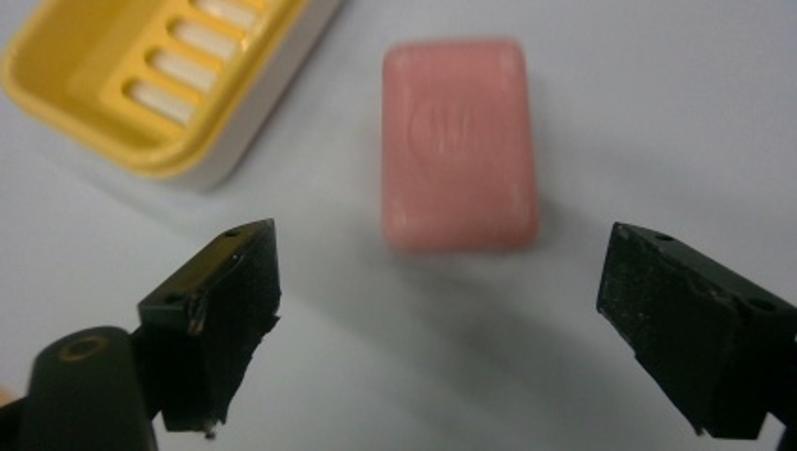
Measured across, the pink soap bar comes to 5.1 centimeters.
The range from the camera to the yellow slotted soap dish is 17.4 centimeters.
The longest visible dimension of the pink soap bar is 7.6 centimeters.
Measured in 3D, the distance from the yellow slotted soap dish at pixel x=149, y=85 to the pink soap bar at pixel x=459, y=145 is 13.6 centimeters.
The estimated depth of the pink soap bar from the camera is 13.9 centimeters.
